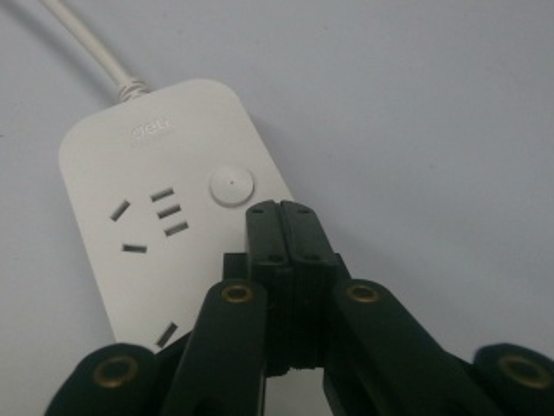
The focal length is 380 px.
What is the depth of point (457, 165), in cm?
16.4
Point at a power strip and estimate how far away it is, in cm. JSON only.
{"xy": [168, 169], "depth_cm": 12.7}
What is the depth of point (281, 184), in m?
0.125
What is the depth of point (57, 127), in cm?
16.7
